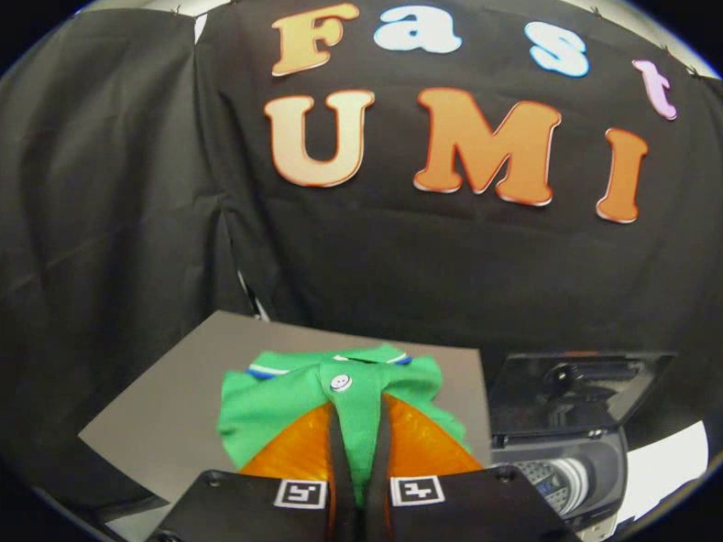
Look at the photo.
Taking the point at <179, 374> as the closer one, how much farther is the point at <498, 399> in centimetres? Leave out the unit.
11.4
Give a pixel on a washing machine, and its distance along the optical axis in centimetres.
<573, 452>, 37.4 cm
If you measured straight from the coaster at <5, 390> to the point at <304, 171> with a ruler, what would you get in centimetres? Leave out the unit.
not in frame
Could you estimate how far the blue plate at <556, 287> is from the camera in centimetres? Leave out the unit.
no blue plate in this image
